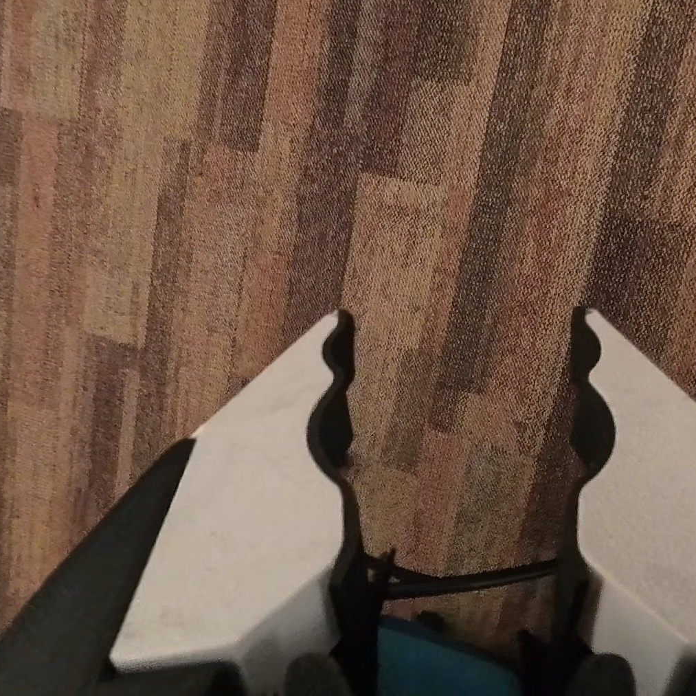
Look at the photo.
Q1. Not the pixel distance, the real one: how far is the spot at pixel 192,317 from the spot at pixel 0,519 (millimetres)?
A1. 921 millimetres.

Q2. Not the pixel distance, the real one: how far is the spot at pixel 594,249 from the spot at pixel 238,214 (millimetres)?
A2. 798 millimetres.

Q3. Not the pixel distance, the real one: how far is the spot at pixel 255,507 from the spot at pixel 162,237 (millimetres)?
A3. 1458 millimetres.

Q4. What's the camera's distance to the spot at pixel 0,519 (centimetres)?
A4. 182.4 centimetres.

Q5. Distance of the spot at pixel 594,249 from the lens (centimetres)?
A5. 99.2 centimetres.

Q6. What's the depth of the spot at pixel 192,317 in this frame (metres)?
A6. 1.440 metres.

